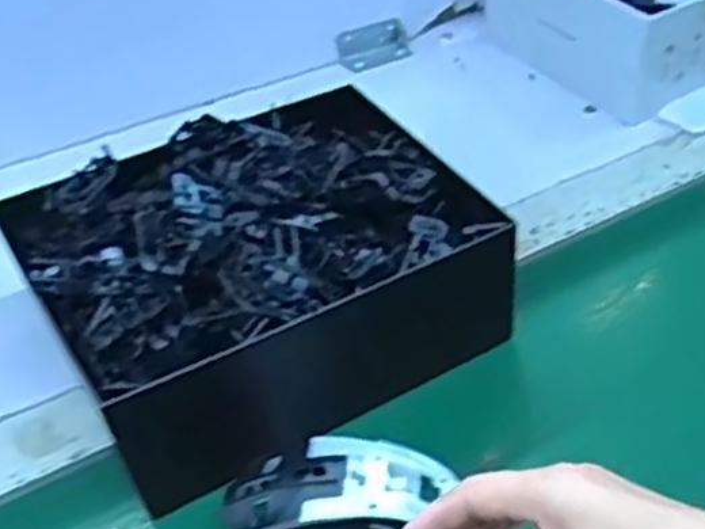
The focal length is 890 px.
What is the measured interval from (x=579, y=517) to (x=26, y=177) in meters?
0.51

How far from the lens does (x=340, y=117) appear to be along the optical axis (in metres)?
0.58

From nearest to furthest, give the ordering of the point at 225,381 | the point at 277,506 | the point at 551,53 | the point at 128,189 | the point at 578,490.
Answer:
the point at 578,490
the point at 277,506
the point at 225,381
the point at 128,189
the point at 551,53

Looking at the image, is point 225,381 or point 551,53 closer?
point 225,381

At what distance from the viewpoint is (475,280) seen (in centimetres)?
50.2

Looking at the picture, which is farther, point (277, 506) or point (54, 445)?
point (54, 445)

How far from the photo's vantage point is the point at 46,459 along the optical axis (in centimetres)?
49.3

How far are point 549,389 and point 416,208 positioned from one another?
421 millimetres

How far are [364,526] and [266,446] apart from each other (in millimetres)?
99

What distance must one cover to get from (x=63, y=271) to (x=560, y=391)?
51.9 centimetres

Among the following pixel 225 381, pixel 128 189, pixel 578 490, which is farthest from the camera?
pixel 128 189

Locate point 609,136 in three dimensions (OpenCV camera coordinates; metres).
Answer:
(0.203, -0.101, 0.700)

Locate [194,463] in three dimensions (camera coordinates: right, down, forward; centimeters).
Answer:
(-8.0, 10.2, 46.5)

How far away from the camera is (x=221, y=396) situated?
18.84 inches

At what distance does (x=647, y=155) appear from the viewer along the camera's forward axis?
662mm

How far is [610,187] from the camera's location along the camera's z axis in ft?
2.07

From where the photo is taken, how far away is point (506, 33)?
79.8cm

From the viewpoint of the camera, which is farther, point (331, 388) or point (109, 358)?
point (331, 388)

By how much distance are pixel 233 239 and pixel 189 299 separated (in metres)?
0.04

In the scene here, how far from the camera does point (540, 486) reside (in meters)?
0.33

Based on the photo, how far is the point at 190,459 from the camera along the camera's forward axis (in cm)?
46.3

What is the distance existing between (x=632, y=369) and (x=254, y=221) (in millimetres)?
467

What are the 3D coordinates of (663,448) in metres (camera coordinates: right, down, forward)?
(0.290, 0.171, 0.794)
